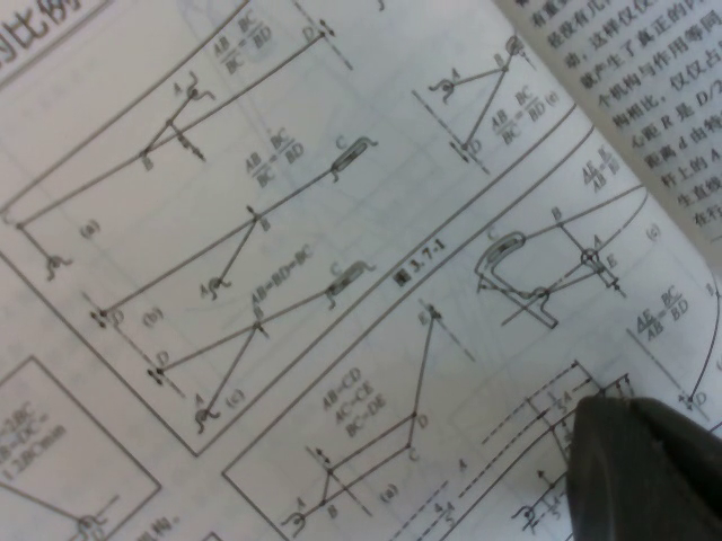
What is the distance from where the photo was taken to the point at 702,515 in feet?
0.252

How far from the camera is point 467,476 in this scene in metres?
0.116

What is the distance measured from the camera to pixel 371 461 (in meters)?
0.113

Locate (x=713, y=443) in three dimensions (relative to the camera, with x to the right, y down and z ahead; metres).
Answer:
(0.049, 0.022, 0.094)

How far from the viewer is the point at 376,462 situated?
0.113 m

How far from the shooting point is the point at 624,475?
0.086 meters

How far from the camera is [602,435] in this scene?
97mm

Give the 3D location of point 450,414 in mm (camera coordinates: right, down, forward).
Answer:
(16, 23, 116)

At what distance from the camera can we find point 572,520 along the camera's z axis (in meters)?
0.113

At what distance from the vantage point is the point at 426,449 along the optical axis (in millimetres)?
115

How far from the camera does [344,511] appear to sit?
11.2cm

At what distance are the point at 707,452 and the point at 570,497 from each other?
0.030 m

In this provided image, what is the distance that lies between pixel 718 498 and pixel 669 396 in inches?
1.66

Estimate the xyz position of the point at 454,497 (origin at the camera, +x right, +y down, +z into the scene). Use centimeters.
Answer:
(1.6, 3.7, 11.6)
